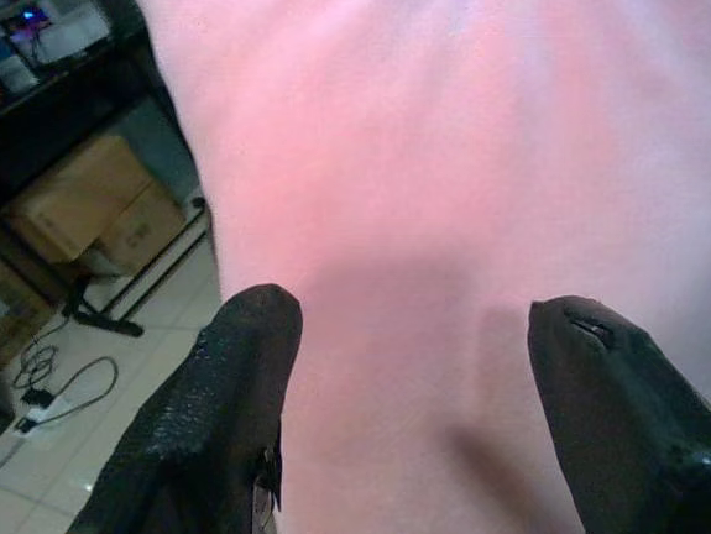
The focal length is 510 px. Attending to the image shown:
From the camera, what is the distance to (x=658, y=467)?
0.059m

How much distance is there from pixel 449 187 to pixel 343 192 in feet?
0.120

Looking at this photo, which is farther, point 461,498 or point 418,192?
point 418,192

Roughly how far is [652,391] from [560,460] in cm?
2.8

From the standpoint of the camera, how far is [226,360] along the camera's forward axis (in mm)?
71

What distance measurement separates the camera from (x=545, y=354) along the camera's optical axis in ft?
0.309

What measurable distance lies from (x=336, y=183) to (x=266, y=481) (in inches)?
4.62

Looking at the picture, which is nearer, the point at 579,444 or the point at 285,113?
the point at 579,444

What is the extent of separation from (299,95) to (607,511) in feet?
0.544

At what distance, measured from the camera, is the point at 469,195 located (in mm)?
159

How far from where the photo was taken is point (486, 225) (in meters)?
0.155

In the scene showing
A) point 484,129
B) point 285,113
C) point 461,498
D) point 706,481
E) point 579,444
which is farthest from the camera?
point 285,113

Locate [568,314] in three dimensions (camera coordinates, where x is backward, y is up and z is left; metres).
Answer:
(-0.086, -0.008, -0.037)

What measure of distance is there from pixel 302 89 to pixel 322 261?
6.9cm

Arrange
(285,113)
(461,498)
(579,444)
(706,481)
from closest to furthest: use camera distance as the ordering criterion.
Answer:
(706,481), (579,444), (461,498), (285,113)

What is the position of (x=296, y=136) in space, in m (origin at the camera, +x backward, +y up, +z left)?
(-0.187, 0.048, 0.022)

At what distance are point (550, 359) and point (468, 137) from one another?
9.3 cm

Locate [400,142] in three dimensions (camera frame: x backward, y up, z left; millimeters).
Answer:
(-171, 42, -15)

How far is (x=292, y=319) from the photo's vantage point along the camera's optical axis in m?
0.100

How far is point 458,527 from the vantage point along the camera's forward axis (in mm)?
140

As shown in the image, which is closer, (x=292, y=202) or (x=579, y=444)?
(x=579, y=444)

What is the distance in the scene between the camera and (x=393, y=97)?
176mm

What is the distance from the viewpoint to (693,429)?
5.9 cm
